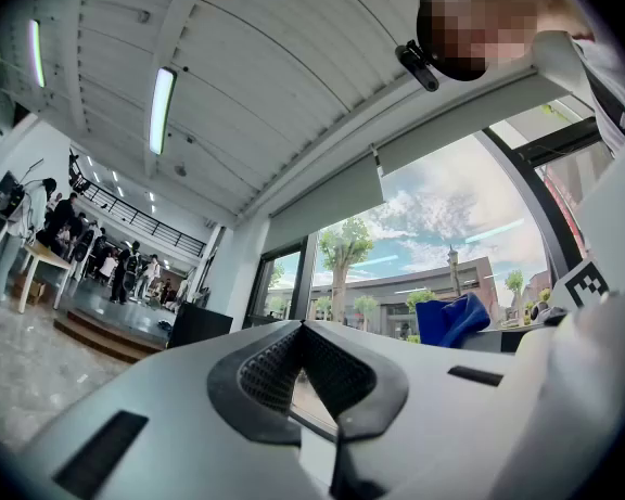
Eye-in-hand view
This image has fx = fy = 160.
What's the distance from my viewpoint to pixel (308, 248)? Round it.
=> Approximately 161 centimetres.
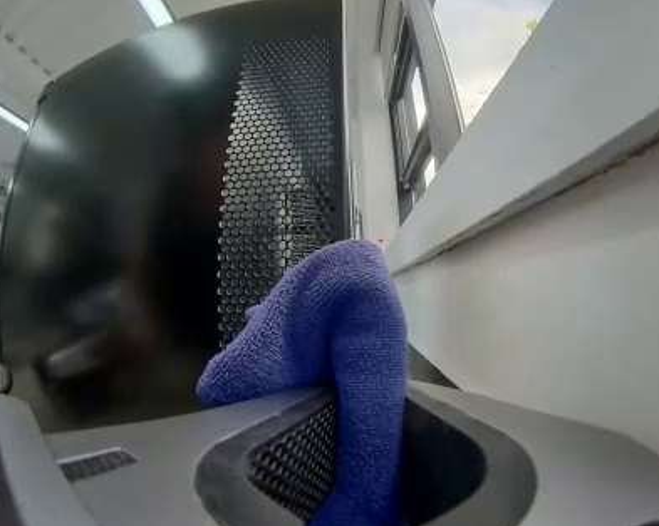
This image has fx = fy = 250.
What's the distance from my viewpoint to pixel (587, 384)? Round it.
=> Approximately 11 centimetres.
